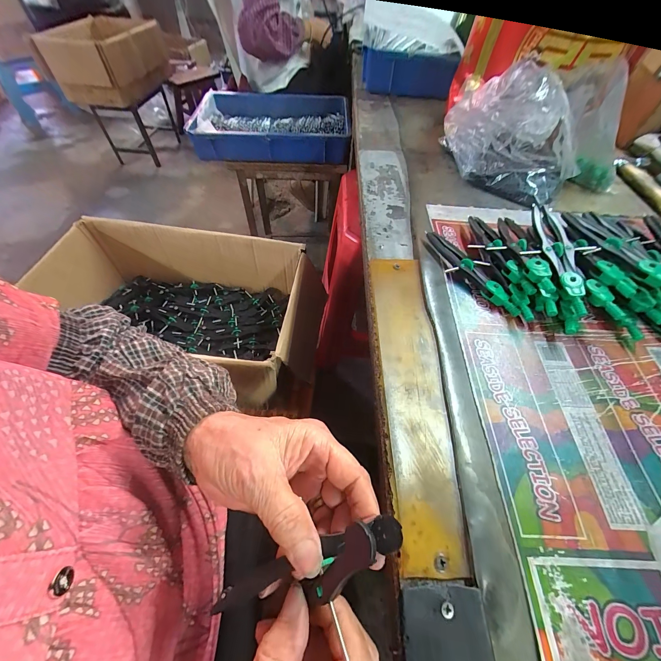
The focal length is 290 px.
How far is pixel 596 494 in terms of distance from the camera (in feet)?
0.701

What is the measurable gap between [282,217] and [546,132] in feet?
4.378

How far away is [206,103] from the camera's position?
3.233 feet

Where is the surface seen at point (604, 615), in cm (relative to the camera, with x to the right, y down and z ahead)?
(16.9, 17.6, 17.7)

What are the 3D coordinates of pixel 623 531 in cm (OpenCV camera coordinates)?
(20.7, 14.2, 20.2)

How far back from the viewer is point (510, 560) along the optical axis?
18.5 cm

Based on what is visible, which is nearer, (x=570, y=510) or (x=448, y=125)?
(x=570, y=510)

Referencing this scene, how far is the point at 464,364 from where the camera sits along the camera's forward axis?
0.874 ft

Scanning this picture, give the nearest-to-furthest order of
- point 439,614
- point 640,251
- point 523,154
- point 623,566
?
point 439,614
point 623,566
point 640,251
point 523,154

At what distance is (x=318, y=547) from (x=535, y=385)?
23.0cm

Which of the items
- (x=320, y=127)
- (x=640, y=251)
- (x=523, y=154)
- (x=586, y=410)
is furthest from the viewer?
(x=320, y=127)

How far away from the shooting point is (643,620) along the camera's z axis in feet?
0.579

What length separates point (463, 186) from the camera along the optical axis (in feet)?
1.524

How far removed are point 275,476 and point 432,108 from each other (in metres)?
0.813

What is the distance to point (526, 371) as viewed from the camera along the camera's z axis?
26.8 centimetres

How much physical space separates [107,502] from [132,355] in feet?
0.385

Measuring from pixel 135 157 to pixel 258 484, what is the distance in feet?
8.565

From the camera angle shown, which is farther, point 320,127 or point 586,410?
point 320,127

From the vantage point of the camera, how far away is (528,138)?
1.353 ft

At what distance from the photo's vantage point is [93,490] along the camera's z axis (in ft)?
0.604

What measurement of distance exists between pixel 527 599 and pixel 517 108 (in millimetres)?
527

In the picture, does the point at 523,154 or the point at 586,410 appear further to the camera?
the point at 523,154

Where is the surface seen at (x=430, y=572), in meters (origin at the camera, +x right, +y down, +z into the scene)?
(0.064, 0.155, 0.183)
